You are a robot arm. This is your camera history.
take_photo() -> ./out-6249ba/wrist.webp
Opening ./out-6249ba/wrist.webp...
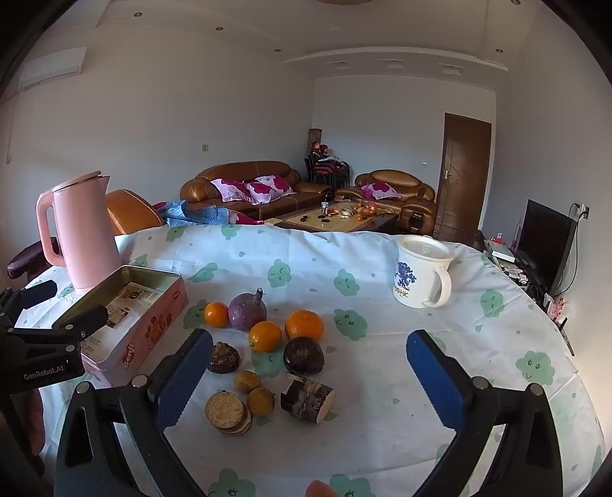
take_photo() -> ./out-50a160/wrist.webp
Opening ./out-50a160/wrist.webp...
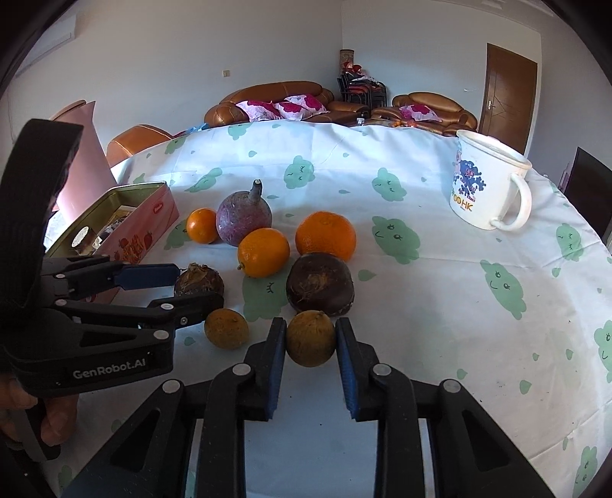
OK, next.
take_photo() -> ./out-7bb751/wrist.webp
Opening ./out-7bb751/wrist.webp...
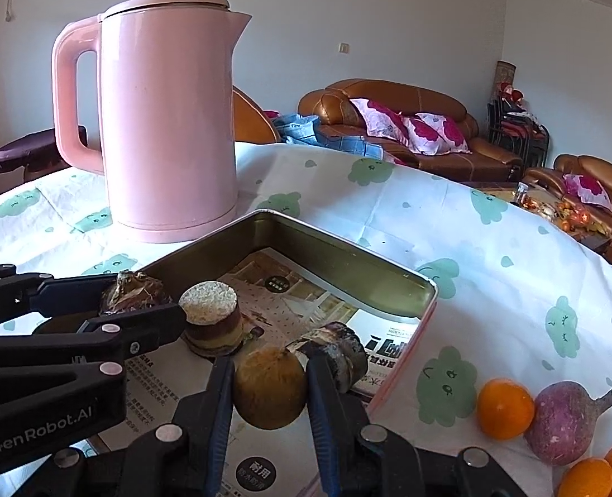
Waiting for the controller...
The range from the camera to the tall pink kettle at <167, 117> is 26 cm.
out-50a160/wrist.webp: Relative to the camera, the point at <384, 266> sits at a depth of 18 cm.
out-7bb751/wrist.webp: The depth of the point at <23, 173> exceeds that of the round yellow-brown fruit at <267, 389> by 140 cm.
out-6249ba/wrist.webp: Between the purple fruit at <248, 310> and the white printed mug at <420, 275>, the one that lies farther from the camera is the white printed mug.
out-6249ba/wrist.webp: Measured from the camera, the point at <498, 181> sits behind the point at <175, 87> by 81 cm.
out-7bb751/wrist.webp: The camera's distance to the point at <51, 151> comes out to 137 cm.
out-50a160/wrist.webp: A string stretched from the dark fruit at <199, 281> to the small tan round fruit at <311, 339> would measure 9 cm.
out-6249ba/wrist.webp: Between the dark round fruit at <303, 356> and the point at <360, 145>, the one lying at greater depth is the point at <360, 145>.
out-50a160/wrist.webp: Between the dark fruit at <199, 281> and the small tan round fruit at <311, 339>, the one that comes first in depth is the small tan round fruit.
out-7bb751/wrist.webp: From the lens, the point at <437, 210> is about 33 cm away.
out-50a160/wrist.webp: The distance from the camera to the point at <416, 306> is 15 cm.
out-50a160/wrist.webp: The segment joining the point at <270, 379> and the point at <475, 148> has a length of 26 cm.
